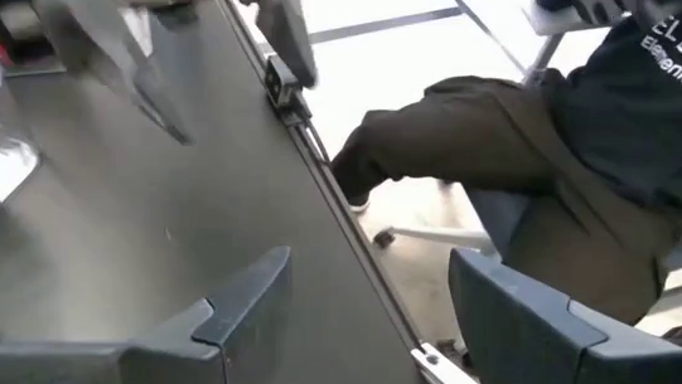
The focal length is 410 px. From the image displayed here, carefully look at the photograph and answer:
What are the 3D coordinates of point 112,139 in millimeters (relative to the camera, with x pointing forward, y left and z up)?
(424, 241, 56)

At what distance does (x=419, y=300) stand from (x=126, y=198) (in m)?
1.061

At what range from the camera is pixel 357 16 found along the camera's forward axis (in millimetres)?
2071

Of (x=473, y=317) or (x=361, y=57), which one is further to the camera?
(x=361, y=57)

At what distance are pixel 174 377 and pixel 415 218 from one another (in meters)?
1.448

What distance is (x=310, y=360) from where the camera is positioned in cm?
35.2

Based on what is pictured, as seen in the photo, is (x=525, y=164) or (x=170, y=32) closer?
(x=170, y=32)

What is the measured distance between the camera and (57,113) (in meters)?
0.425

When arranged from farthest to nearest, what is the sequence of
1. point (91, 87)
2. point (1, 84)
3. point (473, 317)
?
point (91, 87) → point (1, 84) → point (473, 317)

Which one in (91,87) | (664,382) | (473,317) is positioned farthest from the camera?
(91,87)

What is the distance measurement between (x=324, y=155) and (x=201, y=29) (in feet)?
0.822

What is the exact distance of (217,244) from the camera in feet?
1.273

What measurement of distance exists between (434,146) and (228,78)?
0.427 m

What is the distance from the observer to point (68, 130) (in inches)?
16.47

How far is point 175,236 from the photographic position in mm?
384

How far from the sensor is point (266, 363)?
0.083 m

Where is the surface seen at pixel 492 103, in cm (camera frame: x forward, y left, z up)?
(76.3, -28.0, 16.4)

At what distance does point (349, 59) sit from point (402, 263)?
1.003 m

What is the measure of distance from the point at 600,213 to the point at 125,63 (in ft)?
2.429

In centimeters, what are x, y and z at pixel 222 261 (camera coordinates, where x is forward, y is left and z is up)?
(38.1, 11.2, -6.5)

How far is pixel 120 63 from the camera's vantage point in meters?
0.187

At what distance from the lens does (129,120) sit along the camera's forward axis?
1.444ft

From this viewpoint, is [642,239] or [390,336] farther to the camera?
[642,239]
